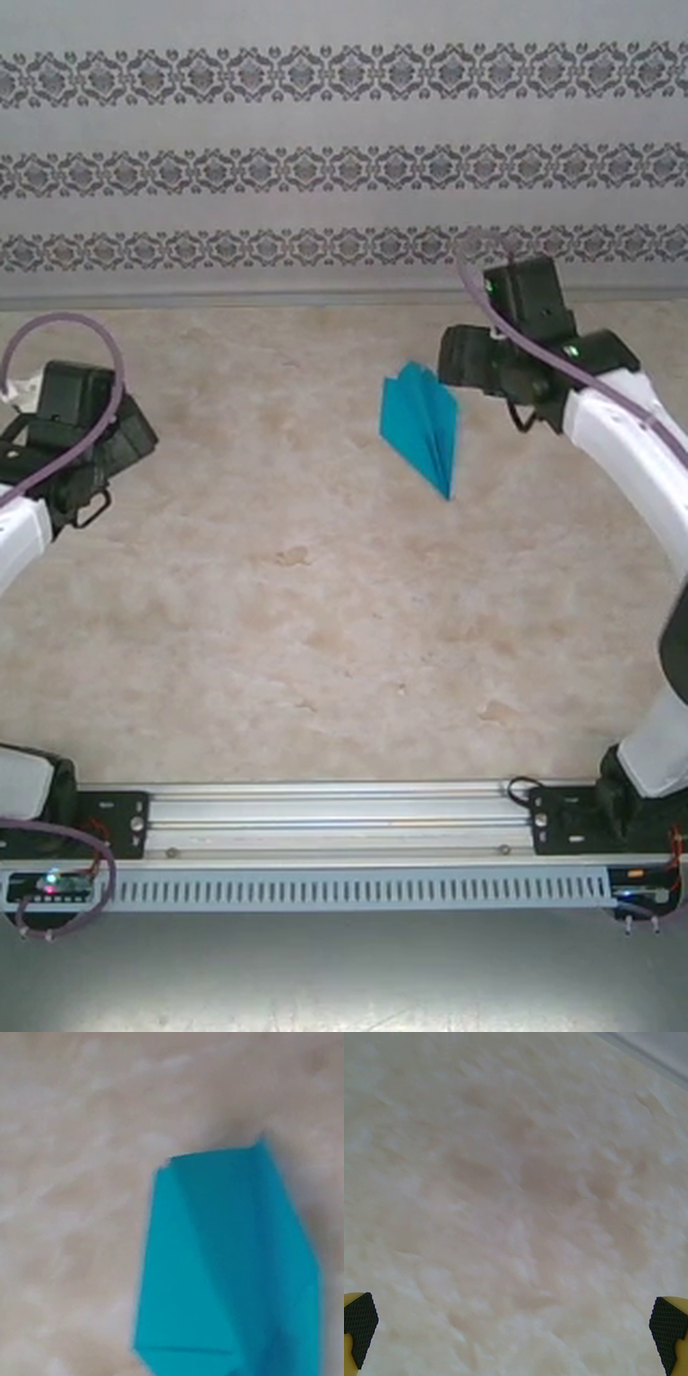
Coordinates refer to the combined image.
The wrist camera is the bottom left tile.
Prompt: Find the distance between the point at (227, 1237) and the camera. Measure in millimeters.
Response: 305 mm.

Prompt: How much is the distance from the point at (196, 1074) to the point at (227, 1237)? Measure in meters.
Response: 0.119 m.

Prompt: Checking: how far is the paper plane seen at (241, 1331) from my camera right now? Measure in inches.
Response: 11.3 in.

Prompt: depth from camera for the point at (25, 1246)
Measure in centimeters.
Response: 37.3 cm.

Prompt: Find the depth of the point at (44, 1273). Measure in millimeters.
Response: 363 mm.

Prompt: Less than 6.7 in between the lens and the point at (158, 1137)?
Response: No.

